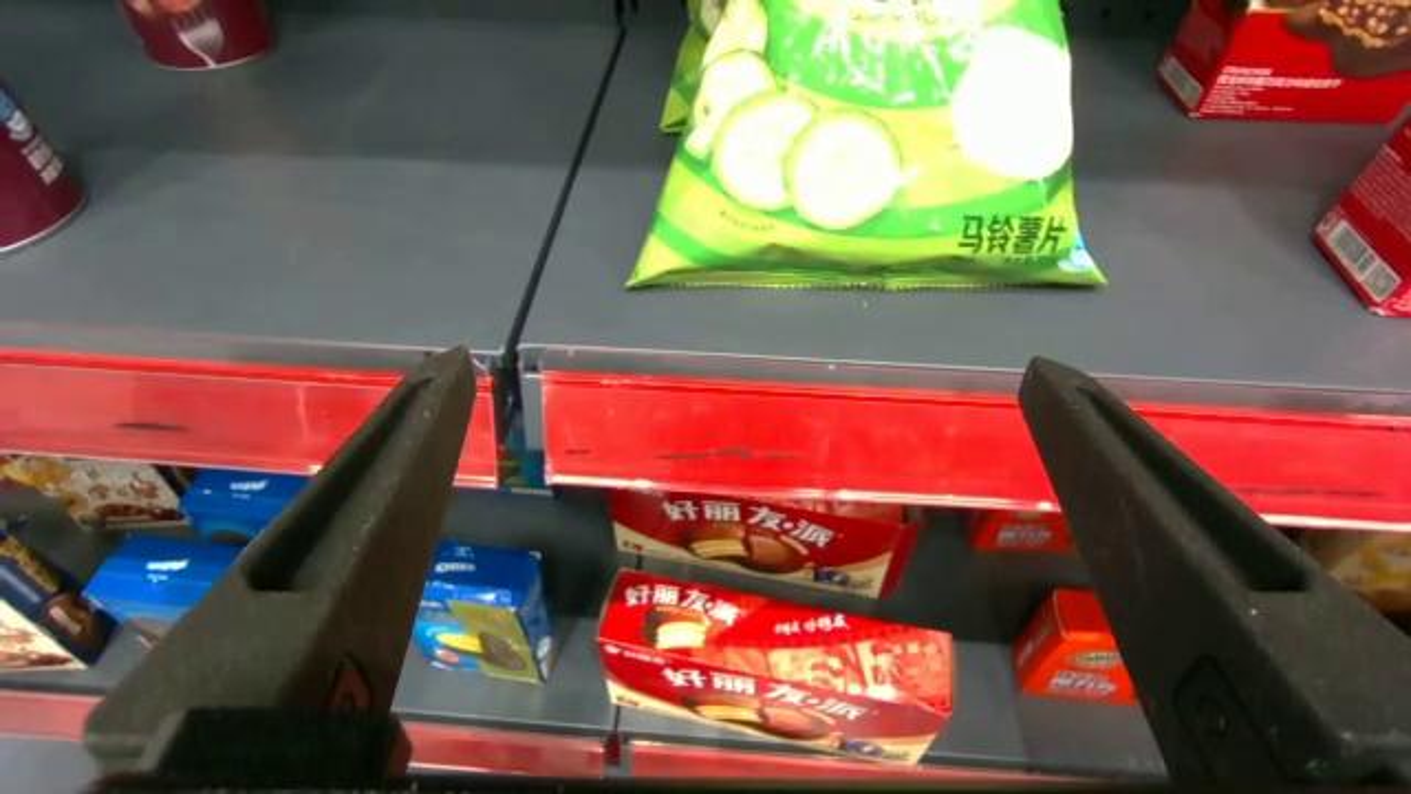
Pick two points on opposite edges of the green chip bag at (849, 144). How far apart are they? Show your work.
Actual span ≈ 13.3 cm
Opposite edges: (682, 144), (1072, 144)
Span in pixels = 1072 − 682 = 390 px
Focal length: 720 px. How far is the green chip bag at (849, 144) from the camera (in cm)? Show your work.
Distance from the camera = focal length × actual span ÷ span in pixels = 720 × 13.3 ÷ 390 = 24.6 cm
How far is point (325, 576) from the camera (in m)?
0.076
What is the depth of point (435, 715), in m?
0.580
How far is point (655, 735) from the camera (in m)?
0.571
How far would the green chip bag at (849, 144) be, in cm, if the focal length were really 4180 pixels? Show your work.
Distance from the camera = focal length × actual span ÷ span in pixels = 4180 × 13.3 ÷ 390 = 142.5 cm
